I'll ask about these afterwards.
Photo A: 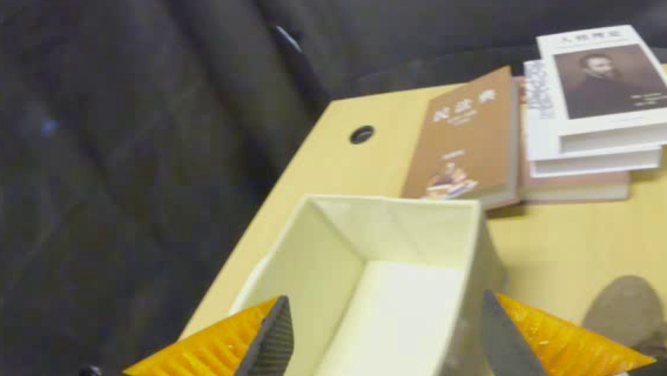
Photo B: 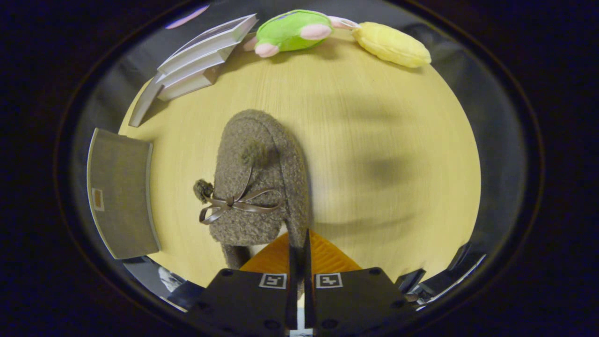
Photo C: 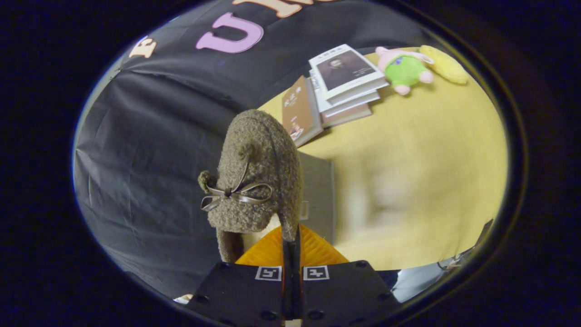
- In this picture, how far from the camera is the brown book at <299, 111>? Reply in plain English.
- Around 444 mm.
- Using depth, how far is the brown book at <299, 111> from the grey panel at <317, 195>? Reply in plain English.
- They're about 309 mm apart.
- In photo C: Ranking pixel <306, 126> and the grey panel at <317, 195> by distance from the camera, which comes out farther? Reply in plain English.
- Probably pixel <306, 126>.
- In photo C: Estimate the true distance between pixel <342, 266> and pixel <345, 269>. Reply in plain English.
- About 3 mm.
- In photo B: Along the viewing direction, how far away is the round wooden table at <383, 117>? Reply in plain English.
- I'd say 198 mm.
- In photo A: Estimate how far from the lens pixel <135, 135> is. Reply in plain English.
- Close to 723 mm.
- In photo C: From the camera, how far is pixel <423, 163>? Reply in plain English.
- Approximately 244 mm.
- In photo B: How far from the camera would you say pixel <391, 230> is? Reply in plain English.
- It's 181 mm away.
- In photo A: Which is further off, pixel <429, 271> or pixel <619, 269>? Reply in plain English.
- Pixel <429, 271> is further.
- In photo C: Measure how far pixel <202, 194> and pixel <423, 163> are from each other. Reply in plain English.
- Close to 952 mm.
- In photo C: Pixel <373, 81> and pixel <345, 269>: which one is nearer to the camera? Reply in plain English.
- Should be pixel <345, 269>.
